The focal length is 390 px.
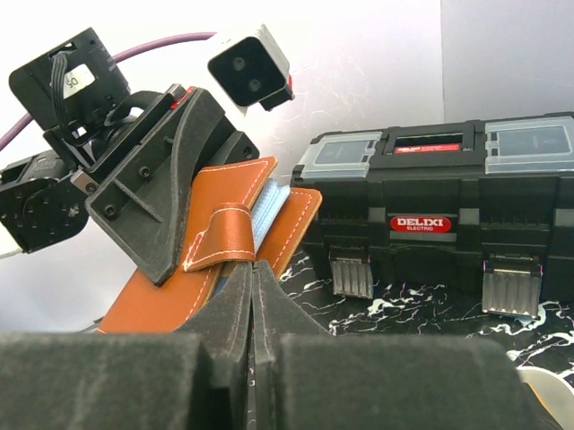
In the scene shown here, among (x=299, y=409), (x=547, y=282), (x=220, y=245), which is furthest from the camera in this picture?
(x=547, y=282)

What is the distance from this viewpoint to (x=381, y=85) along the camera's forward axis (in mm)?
751

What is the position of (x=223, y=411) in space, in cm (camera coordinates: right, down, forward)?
(-0.9, 2.7, 5.3)

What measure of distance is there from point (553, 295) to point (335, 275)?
0.298 meters

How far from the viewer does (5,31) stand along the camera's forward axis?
0.501m

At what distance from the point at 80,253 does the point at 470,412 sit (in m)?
0.759

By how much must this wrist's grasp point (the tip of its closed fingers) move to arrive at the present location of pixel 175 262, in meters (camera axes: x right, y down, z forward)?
(-0.036, 0.000, 0.021)

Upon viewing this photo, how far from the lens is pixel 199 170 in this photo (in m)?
0.224

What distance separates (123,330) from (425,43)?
76.3 cm

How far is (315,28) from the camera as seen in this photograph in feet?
2.137

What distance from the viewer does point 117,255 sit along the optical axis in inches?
27.90

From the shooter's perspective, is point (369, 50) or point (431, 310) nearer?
point (431, 310)

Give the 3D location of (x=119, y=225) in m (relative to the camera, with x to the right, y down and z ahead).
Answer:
(-0.090, 0.006, 0.202)

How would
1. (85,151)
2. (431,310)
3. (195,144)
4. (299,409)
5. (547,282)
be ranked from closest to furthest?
(299,409), (195,144), (85,151), (547,282), (431,310)

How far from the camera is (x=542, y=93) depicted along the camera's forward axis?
62.0 cm

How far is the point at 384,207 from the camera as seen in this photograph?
56.2cm

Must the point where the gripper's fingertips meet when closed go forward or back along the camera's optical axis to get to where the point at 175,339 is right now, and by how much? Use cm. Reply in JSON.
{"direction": "back", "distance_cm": 11.5}

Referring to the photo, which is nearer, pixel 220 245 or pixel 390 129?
pixel 220 245

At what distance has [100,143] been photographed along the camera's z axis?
0.244 m

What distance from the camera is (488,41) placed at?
0.665m

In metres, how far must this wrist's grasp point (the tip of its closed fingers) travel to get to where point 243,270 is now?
0.020

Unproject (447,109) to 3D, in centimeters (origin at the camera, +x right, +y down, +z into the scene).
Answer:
(32.6, -21.5, 82.0)

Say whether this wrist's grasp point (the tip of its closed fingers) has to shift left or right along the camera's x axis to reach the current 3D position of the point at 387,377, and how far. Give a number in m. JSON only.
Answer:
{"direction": "right", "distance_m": 0.022}

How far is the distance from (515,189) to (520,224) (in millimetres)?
48

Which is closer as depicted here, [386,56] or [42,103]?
[42,103]

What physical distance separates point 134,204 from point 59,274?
594mm

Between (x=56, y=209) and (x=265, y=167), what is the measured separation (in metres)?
0.196
